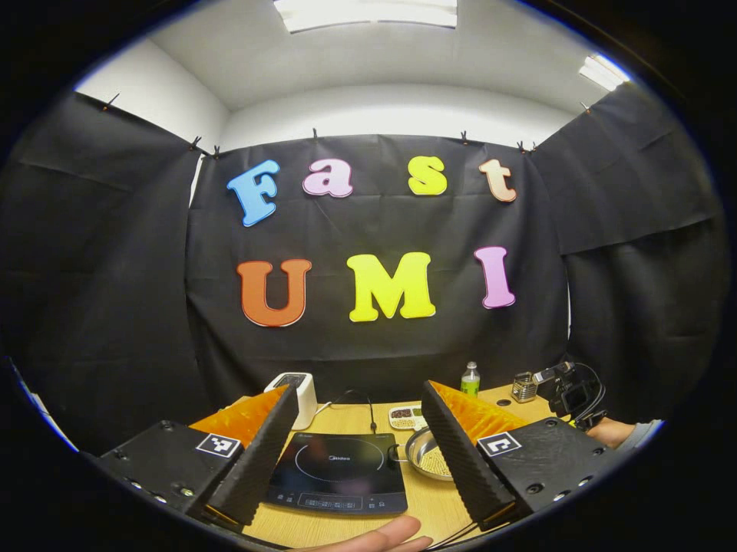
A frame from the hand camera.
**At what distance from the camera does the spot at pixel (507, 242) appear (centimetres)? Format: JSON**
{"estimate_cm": 95.7}

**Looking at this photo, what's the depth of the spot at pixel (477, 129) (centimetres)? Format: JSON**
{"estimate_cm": 120.2}

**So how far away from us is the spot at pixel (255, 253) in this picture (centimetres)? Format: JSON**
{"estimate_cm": 93.3}

